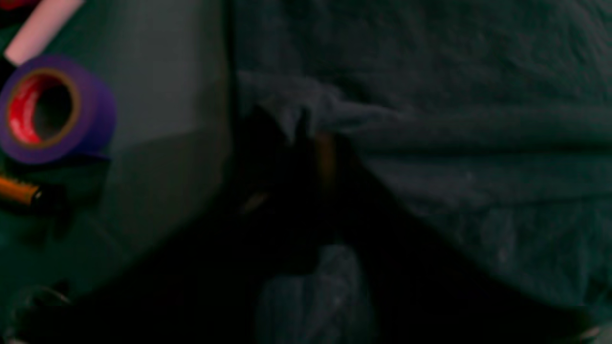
Query: How far is the purple tape roll at x=52, y=109 from me, looking through this camera?
Result: Roughly 13.0 centimeters
Query: What distance is there between the shirt at x=477, y=120 and the purple tape roll at x=52, y=109?
Result: Roughly 22.5 centimeters
Query: What's the range from the camera to the spot at pixel x=476, y=228?
Result: Roughly 13.9 centimeters
Query: Checking: how far is the shirt at x=477, y=120 from my camera right now?
Result: Roughly 14.4 centimeters
Query: Guess how far the spot at pixel x=573, y=168 is from the lens.
Result: Roughly 14.8 centimeters
Query: Can you tell how far the spot at pixel x=156, y=60 is from the camera?
Result: Roughly 13.7 centimeters
